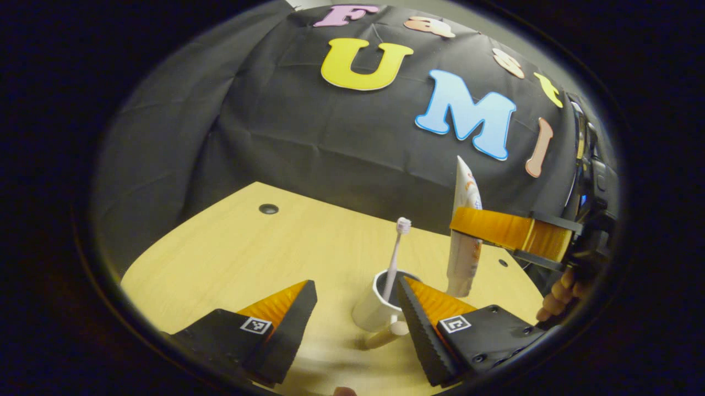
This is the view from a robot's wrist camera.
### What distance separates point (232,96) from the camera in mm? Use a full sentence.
From the viewpoint of this photo, point (232,96) is 578 mm away.

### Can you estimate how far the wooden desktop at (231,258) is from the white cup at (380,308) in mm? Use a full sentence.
distance from the white cup at (380,308) to the wooden desktop at (231,258) is roughly 291 mm

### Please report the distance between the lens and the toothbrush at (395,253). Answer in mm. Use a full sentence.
The image puts the toothbrush at (395,253) at a depth of 245 mm.

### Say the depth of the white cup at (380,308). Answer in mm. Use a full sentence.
The white cup at (380,308) is at a depth of 190 mm.

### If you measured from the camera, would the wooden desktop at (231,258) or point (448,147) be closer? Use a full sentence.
The nearer to the camera, of the wooden desktop at (231,258) and point (448,147), is the wooden desktop at (231,258).

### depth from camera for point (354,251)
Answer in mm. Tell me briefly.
In camera coordinates, point (354,251) has a depth of 423 mm.

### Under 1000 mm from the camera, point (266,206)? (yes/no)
Yes.

